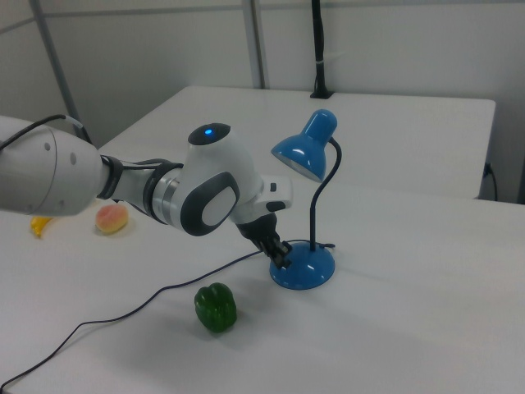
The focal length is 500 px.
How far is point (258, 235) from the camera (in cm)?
89.8
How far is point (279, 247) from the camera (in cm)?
92.0
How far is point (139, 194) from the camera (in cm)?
80.5
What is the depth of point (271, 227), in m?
0.90
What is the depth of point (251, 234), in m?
0.90
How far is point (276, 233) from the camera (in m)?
0.92
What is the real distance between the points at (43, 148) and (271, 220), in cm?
43.8
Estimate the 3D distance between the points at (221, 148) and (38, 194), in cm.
28.5
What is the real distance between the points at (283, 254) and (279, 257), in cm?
2.5
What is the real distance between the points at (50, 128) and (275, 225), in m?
0.44
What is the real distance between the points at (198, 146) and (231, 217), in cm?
16.0
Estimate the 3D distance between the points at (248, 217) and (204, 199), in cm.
13.1
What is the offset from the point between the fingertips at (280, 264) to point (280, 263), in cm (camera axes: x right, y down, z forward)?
-0.3, -0.5, -2.4
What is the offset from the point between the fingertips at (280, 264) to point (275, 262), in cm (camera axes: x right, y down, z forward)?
-1.2, -0.8, -2.5
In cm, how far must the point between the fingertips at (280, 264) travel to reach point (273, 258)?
5.2
